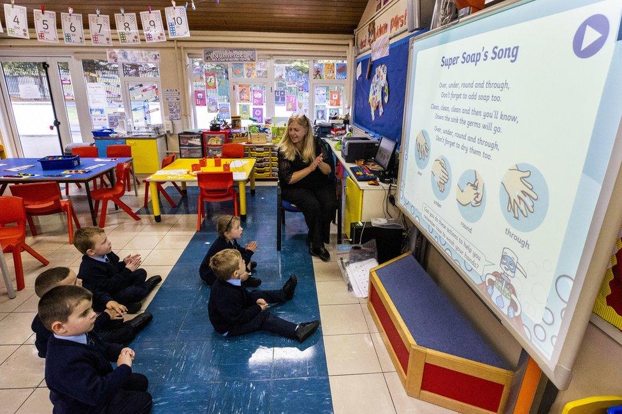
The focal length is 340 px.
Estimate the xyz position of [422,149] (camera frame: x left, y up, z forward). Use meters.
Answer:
(-0.70, 0.36, 2.15)

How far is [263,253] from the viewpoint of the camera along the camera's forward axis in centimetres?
350

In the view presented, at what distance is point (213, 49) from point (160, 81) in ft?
4.01

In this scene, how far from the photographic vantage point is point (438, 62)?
1946mm

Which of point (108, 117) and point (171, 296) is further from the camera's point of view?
point (108, 117)

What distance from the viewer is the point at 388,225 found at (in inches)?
115

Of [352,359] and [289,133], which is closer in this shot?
[352,359]

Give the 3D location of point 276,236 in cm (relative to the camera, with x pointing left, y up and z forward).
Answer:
(39, -34, 387)

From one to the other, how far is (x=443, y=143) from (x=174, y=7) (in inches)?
145

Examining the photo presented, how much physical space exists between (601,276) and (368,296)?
1.77 meters

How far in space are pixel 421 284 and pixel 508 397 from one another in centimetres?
80

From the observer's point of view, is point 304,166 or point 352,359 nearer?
point 352,359

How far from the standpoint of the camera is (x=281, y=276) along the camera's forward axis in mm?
3088

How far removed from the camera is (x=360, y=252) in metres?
3.04

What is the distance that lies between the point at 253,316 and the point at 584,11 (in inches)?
87.7

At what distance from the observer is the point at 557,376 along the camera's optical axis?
113 centimetres

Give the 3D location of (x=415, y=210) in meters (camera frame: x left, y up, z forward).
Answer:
(-0.70, -0.03, 2.28)

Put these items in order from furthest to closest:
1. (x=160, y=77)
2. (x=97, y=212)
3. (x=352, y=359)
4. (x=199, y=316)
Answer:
(x=160, y=77) > (x=97, y=212) > (x=199, y=316) > (x=352, y=359)

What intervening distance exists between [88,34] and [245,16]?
9.44ft

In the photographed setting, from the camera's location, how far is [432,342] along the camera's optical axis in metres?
1.80

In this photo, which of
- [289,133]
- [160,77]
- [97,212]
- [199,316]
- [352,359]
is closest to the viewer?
[352,359]

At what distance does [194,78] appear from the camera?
668 cm

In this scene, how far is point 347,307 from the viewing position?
265cm
